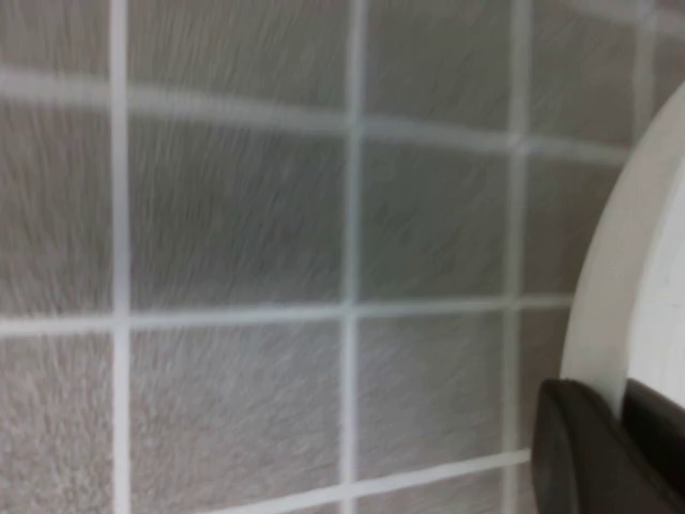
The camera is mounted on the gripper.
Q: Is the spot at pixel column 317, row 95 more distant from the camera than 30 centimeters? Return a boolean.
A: False
